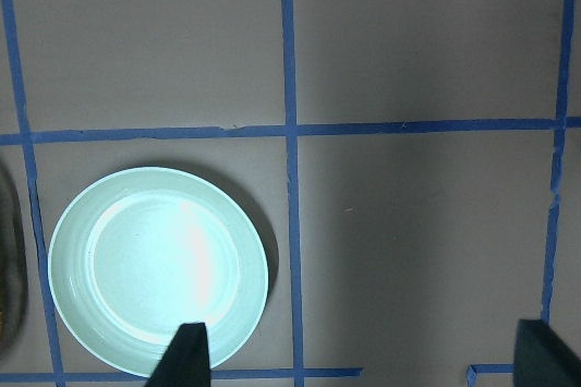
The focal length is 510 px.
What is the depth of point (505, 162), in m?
0.457
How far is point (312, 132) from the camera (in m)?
0.452
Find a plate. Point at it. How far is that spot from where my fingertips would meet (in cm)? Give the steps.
Where the fingertips would meet: at (360, 336), depth ≈ 15.9 cm
Plate: at (156, 252), depth ≈ 47.1 cm
Ahead = object depth - fingertip depth = 47.1 - 15.9 = 31.2 cm
Right of the fingertips ≈ -16.6 cm
Down from the fingertips ≈ -0.2 cm
Straight-line distance = √(ahead² + right² + down²) = √(31.2² + (-16.6)² + (-0.2)²) = 35.3 cm
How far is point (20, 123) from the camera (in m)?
0.451
